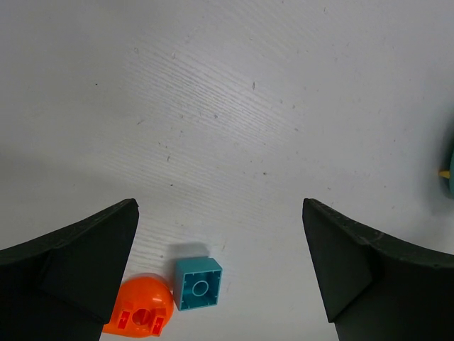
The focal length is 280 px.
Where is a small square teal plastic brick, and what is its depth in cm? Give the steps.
Position in the image: (197, 275)
Edges: (197, 258), (197, 307)
Apparent span = 307 − 258 = 49 px
Physical span ≈ 3.7 cm
Distance from the camera = focal length × physical span / apparent span = 280 × 3.7 / 49 = 21.1 cm
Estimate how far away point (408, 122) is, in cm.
31.4
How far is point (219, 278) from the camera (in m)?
0.215
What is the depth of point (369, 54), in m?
0.267
